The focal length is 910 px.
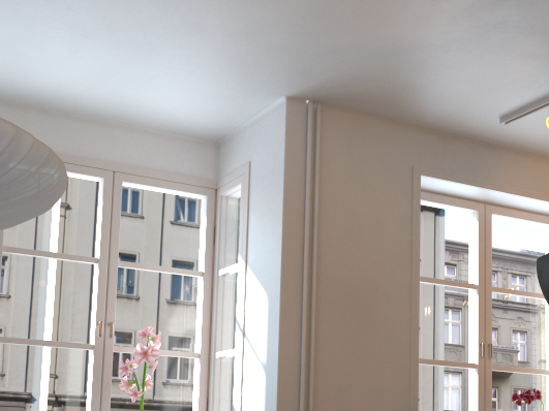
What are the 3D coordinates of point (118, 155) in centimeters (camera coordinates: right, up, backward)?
(-97, 30, -584)

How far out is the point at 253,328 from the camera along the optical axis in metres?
5.30

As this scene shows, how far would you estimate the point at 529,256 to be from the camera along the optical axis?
6170 cm

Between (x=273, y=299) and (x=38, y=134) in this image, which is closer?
(x=273, y=299)

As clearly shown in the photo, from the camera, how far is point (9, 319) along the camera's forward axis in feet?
185

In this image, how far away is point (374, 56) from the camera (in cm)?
481

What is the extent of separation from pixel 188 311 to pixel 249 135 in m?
50.4

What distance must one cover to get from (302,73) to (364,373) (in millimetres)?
1712

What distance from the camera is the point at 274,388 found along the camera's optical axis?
4954 millimetres

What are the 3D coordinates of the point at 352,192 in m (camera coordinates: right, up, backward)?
(0.46, 0.07, -5.44)

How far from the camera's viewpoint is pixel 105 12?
448cm

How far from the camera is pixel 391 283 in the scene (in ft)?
17.8

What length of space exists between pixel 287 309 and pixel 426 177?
1.32 meters

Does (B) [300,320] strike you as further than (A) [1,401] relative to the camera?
No

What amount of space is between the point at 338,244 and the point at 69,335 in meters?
51.3

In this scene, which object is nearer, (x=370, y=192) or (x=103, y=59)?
(x=103, y=59)

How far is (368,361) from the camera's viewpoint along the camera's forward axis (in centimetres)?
523

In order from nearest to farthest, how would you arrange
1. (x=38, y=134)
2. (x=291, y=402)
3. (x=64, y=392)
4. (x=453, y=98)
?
(x=291, y=402) → (x=453, y=98) → (x=38, y=134) → (x=64, y=392)

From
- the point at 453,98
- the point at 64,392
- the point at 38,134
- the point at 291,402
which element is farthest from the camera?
the point at 64,392

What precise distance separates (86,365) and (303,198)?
5098 cm

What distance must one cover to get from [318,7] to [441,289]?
51.0m

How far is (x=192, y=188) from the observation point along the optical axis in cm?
602

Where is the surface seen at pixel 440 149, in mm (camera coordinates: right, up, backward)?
(1048, 350, -5822)
